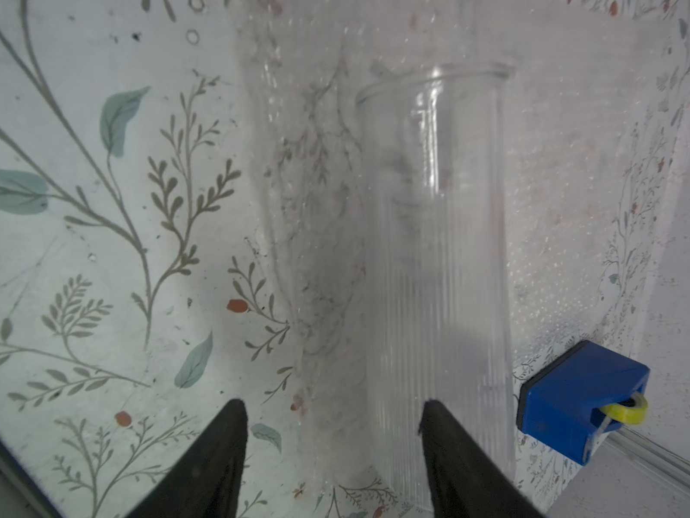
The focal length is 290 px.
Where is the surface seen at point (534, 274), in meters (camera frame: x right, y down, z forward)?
(0.191, 0.014, 0.300)

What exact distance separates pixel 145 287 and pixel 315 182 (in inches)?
3.74

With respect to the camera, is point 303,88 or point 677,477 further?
point 677,477

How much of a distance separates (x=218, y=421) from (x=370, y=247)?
0.128 meters

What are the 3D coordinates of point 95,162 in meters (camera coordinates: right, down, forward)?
(-0.098, -0.035, 0.109)

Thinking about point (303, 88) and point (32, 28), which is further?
point (303, 88)

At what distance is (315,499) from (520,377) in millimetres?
261

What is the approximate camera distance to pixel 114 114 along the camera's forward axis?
0.108m

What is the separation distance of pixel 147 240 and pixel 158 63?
0.067 metres

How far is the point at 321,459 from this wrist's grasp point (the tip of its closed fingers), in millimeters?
143

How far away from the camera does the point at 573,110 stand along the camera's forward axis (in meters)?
0.270

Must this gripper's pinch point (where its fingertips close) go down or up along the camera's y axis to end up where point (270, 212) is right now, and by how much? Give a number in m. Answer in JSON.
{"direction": "up", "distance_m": 0.072}

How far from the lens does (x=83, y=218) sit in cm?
11.1

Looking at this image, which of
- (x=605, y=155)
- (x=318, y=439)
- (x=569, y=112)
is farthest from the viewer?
(x=605, y=155)

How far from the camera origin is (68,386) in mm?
122

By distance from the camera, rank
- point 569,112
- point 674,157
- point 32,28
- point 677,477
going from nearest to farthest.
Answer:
point 32,28 → point 569,112 → point 674,157 → point 677,477

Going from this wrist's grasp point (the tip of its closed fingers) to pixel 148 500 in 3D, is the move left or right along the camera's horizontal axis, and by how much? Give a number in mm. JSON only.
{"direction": "left", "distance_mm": 37}

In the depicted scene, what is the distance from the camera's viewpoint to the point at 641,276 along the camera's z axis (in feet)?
1.576

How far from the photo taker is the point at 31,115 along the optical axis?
97 mm

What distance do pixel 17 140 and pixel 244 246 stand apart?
8.7cm

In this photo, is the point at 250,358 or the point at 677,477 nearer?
the point at 250,358

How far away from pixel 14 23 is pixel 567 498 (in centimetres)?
88.5

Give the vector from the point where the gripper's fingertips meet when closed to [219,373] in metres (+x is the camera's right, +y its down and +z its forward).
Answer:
(-0.066, 0.009, 0.059)

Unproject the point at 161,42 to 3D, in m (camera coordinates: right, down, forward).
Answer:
(-0.073, -0.080, 0.110)

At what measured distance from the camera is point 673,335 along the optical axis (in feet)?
1.732

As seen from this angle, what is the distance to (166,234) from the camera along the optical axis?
0.127 meters

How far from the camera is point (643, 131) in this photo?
0.356m
